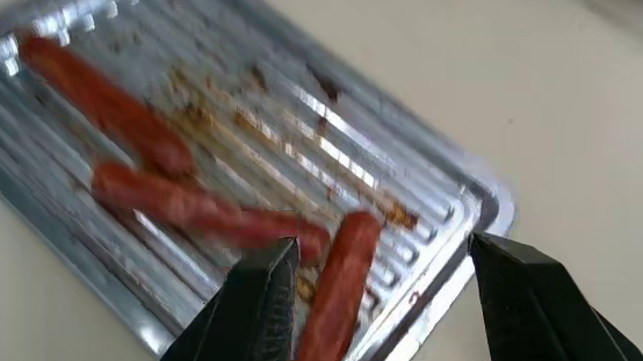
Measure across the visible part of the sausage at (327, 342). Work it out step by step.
True size ≈ 1.8 cm
Opposite edges: (301, 334), (347, 349)
Size in pixels = √((347 - 301)² + (349 - 334)²) = 48 px
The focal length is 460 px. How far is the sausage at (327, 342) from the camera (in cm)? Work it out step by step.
Depth = focal length × true size / size in pixels = 460 × 1.8 / 48 = 17.2 cm
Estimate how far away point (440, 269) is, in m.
0.190
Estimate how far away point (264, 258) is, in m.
0.083
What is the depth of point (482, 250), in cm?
9.9
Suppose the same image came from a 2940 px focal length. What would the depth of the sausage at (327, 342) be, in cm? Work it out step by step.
Depth = focal length × true size / size in pixels = 2940 × 1.8 / 48 = 110.2 cm
